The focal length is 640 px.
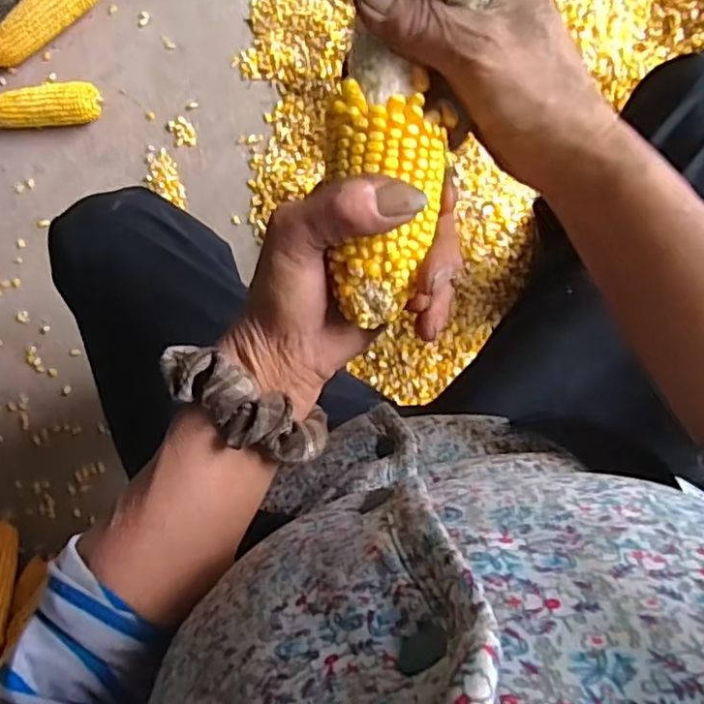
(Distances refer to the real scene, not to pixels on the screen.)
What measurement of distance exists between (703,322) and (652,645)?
6.45 inches

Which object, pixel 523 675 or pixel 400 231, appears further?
pixel 400 231

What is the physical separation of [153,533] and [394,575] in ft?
0.46

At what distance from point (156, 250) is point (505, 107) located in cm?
29.4

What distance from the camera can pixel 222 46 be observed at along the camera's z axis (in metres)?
0.89

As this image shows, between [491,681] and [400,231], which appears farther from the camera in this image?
[400,231]

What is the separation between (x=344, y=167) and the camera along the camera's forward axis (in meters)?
0.27

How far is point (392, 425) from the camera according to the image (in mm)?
377

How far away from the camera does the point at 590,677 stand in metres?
0.15

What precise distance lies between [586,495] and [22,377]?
2.939 ft

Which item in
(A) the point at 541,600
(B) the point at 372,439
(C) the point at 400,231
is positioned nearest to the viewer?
(A) the point at 541,600

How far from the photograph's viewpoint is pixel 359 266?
27.2 centimetres

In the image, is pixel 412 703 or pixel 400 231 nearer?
pixel 412 703

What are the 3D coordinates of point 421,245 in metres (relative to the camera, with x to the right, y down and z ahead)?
(0.027, -0.046, 0.275)

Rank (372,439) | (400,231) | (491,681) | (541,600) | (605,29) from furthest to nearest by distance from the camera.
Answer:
(605,29) → (372,439) → (400,231) → (541,600) → (491,681)

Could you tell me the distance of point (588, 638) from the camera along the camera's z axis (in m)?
0.16

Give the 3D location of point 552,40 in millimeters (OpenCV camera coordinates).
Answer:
(78, -126, 262)

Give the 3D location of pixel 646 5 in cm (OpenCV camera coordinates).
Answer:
(36.3, -44.0, 83.3)

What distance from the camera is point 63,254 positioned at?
46.5 cm

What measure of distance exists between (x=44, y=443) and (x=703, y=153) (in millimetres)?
871

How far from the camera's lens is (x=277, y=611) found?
198 mm

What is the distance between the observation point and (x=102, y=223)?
0.46m

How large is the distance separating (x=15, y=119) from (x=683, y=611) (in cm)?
98.2
